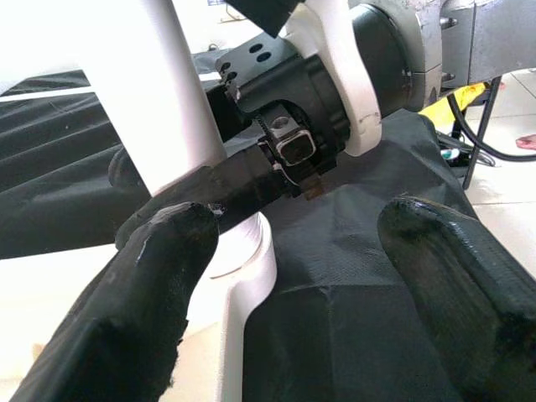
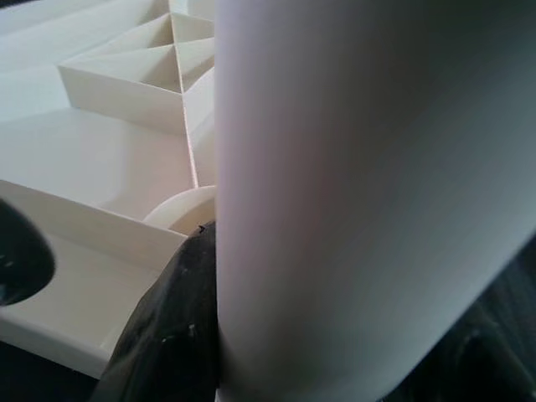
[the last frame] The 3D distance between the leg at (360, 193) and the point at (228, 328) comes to 0.03 meters.
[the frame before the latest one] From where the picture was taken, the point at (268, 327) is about 0.22 meters away.
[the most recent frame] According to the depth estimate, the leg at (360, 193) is 0.05 meters from the camera.
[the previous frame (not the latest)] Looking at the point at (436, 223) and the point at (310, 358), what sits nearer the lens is the point at (436, 223).
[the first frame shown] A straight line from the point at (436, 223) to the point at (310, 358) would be 0.15 meters long.
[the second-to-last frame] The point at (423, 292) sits 0.08 meters from the camera.
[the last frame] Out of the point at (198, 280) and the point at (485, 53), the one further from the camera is the point at (198, 280).
